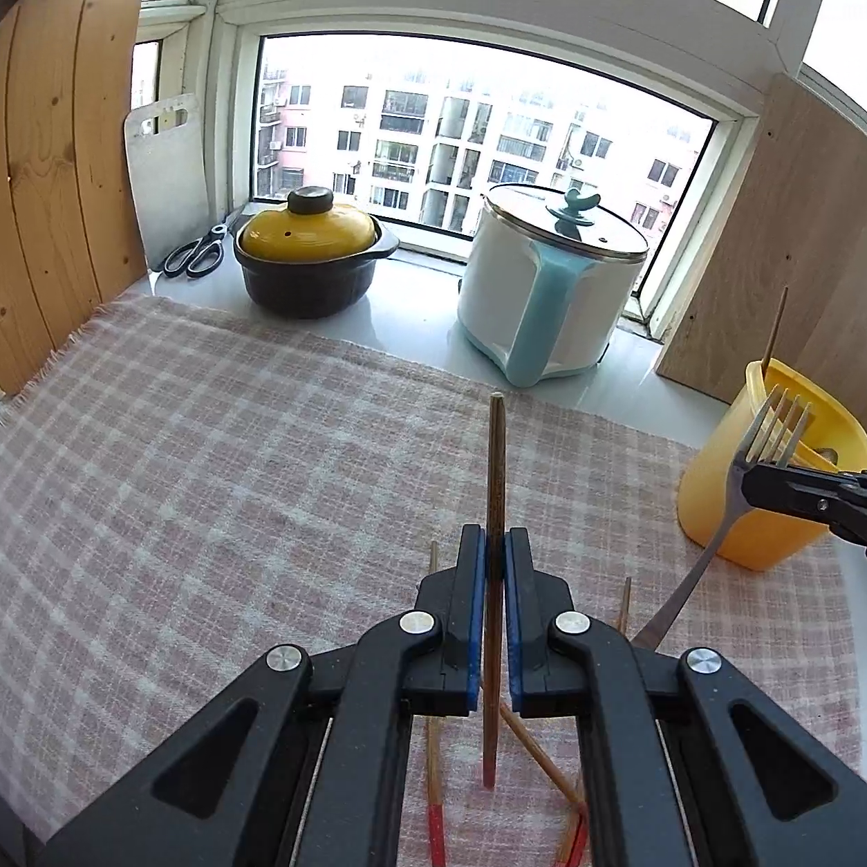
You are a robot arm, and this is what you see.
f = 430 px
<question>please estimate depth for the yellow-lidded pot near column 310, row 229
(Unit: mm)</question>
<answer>Approximately 352 mm.</answer>
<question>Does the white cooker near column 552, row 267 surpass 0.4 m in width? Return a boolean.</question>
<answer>False</answer>
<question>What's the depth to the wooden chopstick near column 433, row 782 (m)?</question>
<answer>Approximately 0.174 m.</answer>
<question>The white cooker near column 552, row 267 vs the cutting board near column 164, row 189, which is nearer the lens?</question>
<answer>The white cooker.</answer>
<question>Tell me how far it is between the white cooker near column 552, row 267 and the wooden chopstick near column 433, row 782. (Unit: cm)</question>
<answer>Approximately 35.3 cm.</answer>
